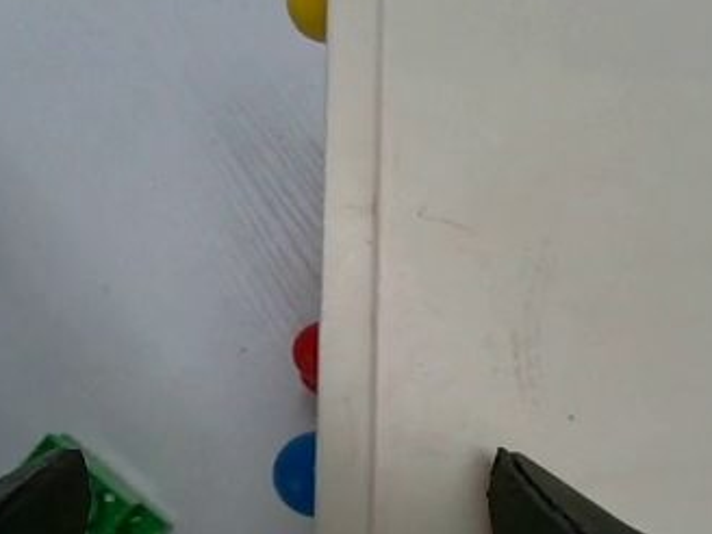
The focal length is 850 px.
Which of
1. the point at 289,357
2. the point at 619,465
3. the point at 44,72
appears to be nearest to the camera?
the point at 619,465

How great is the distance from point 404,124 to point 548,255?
0.036 m

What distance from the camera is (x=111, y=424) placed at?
1.249 ft

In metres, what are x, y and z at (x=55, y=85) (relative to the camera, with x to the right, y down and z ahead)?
(-0.144, -0.086, 0.413)

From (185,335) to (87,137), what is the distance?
0.106 meters

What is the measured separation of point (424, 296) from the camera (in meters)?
0.155

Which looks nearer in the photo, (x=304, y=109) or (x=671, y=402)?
(x=671, y=402)

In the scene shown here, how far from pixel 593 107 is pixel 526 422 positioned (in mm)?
60

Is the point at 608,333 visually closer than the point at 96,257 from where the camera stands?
Yes

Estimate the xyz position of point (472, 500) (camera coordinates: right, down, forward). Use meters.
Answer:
(0.021, 0.042, 0.148)

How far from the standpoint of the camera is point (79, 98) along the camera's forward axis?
1.352 ft

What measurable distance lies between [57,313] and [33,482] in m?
0.285

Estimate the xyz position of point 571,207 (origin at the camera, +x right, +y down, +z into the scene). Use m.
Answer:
(0.040, -0.011, 0.160)

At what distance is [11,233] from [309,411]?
16.3cm

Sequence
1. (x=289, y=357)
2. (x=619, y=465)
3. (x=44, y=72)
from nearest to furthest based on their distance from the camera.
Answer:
1. (x=619, y=465)
2. (x=289, y=357)
3. (x=44, y=72)

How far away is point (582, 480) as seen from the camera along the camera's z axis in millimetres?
150

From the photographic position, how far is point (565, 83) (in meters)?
0.165

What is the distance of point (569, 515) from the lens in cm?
11.1

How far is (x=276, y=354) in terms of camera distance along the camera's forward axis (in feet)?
1.277

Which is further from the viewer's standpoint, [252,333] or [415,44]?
[252,333]

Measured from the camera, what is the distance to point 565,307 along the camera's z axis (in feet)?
0.513

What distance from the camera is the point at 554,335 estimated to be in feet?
0.509
